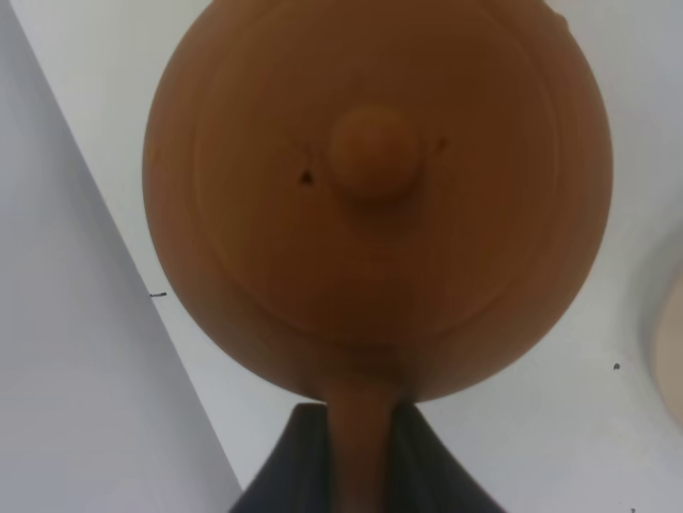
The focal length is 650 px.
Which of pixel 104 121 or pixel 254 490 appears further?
pixel 104 121

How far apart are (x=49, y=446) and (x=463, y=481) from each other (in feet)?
0.914

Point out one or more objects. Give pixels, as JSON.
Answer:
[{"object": "brown teapot", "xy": [374, 246]}]

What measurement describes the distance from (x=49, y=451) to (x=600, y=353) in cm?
25.4

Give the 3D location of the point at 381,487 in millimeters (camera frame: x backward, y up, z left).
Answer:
(-102, -36, -5)

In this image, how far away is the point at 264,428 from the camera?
0.289 metres

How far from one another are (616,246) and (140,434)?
227mm

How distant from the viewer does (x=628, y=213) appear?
0.190 metres

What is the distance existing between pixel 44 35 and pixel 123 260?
92 millimetres

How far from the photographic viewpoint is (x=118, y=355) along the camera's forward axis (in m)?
0.298

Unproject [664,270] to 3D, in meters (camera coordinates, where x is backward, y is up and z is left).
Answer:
(-0.193, -0.003, -0.094)

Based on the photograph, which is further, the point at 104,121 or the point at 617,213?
the point at 104,121

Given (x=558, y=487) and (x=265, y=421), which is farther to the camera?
(x=265, y=421)

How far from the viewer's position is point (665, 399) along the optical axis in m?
0.201

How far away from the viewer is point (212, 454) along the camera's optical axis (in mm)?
310

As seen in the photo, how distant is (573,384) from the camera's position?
0.219m

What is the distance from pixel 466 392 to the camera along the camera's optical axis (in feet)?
0.778

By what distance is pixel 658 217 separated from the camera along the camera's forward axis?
18.7 cm
